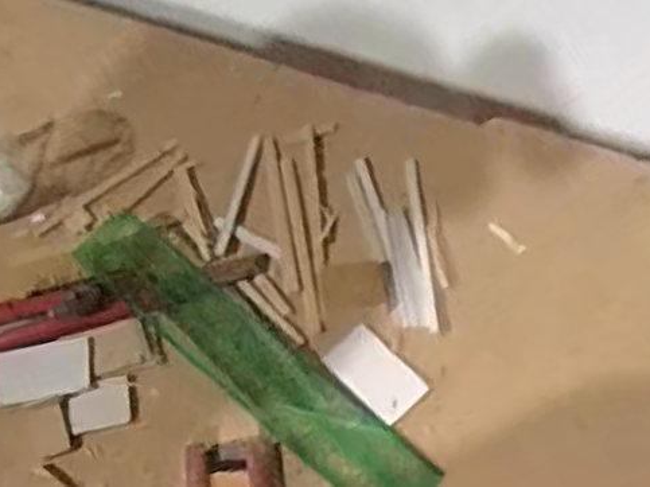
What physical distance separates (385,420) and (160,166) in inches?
8.51

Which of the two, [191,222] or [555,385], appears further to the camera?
[191,222]

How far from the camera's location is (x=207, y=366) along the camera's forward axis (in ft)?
1.632

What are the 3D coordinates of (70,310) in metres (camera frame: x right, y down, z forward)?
(-0.149, 0.039, 0.509)

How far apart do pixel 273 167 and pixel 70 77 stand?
26.8cm

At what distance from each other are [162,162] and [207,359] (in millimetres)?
137

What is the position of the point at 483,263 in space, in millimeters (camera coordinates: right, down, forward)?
(95, 12, 521)

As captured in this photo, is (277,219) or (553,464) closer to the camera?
(553,464)

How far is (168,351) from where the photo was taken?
0.503 meters

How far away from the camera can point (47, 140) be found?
0.576 m

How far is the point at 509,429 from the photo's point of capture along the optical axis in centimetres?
47.2

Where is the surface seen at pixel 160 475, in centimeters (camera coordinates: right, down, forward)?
(-8.9, 12.6, 47.0)

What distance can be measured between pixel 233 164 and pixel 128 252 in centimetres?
8.6

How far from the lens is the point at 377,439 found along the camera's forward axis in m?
0.475

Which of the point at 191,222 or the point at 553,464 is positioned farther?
the point at 191,222

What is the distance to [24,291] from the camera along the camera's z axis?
0.518 m

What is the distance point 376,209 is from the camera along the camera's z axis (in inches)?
20.87

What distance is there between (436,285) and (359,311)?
0.156 ft

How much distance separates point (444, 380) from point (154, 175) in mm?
223

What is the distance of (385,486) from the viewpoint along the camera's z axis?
18.37 inches

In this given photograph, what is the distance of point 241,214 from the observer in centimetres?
54.3
